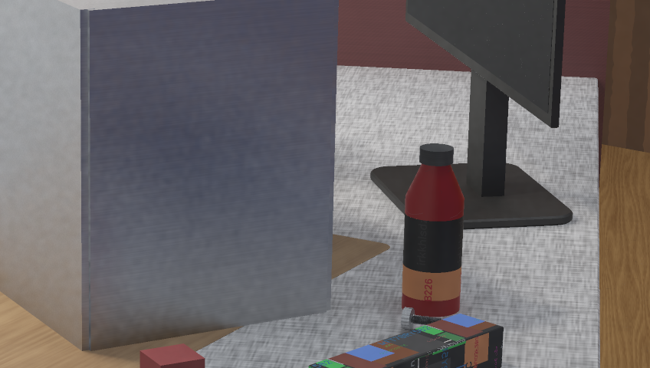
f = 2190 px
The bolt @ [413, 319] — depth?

1.91 metres, roughly.

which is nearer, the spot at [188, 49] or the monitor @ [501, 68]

I'd say the spot at [188, 49].

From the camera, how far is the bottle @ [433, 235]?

Maybe 1.92 metres.

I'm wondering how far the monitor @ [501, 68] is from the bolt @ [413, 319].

They're about 0.37 metres apart.

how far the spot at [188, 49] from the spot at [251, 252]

roughly 0.20 metres

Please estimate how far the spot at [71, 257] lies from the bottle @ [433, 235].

Roughly 0.32 metres in a straight line.

